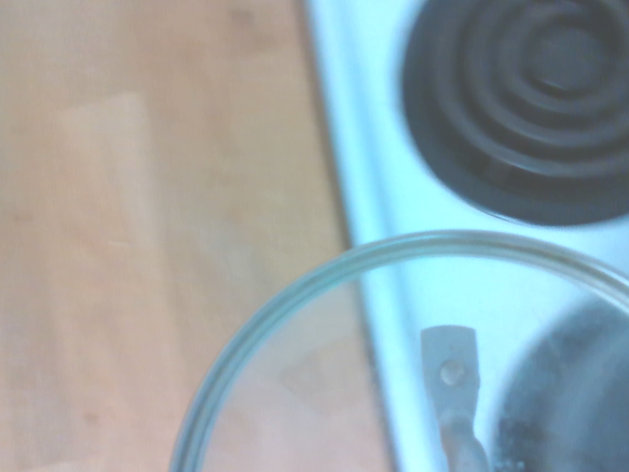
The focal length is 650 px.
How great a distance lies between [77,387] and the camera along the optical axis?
1.187 feet

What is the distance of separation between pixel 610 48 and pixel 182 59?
0.238m

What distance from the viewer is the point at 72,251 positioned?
377mm

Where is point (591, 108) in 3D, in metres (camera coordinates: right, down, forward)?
(0.144, -0.066, 0.346)

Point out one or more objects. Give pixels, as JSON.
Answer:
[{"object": "lid", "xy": [284, 305]}]

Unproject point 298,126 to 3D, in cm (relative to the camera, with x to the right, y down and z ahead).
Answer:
(-0.9, -6.2, 37.0)

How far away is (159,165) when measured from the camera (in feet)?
1.243

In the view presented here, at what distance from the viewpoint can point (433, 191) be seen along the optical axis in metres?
0.360

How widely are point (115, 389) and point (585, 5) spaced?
32.9cm

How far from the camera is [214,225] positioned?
36.9 cm

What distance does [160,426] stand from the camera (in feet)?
1.161

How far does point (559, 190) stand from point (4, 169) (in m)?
0.317

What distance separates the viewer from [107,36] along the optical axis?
39.6 centimetres

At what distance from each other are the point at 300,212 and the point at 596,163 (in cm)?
15.6

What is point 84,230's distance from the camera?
1.241ft
